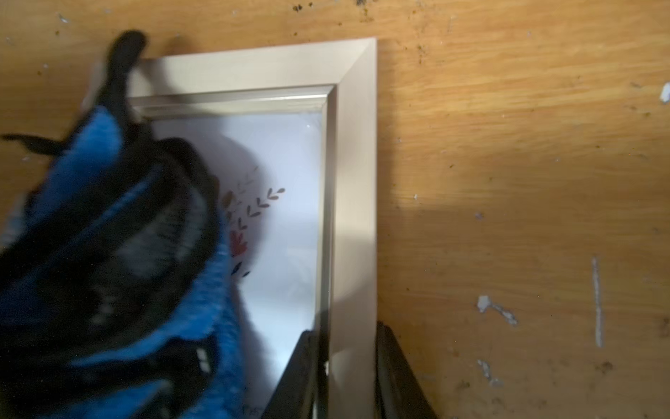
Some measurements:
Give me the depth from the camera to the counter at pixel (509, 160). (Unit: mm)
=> 105
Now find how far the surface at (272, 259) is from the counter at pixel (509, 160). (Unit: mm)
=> 110
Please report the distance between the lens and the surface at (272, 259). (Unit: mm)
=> 101
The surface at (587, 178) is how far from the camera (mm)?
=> 100
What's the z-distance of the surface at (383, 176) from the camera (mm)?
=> 111
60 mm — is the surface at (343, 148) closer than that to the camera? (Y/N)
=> N
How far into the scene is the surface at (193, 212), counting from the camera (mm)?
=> 85
